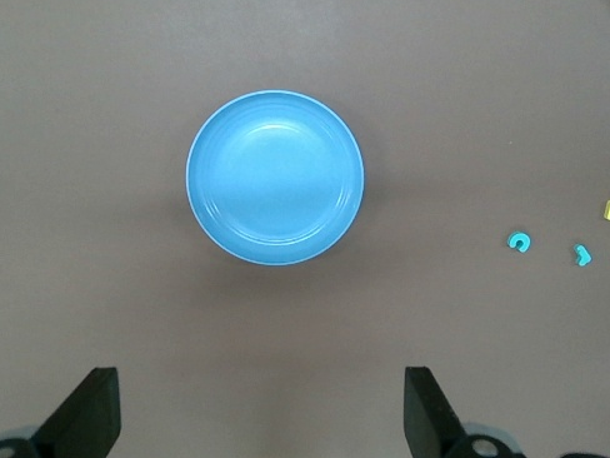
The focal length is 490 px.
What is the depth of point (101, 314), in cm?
59.0
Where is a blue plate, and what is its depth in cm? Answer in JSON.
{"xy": [274, 160], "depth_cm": 55.1}
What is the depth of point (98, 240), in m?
0.571
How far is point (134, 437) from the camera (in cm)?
62.6
